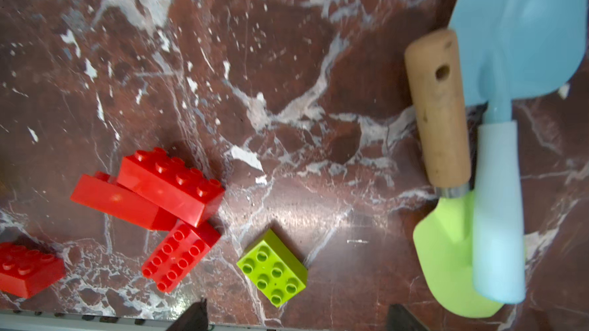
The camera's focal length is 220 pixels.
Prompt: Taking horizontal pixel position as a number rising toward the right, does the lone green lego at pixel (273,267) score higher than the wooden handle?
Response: No.

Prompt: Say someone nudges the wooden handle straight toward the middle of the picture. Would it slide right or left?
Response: Left.

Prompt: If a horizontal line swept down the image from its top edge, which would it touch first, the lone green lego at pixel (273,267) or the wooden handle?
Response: The wooden handle.

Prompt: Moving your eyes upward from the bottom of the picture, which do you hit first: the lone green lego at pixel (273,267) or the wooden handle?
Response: The lone green lego.

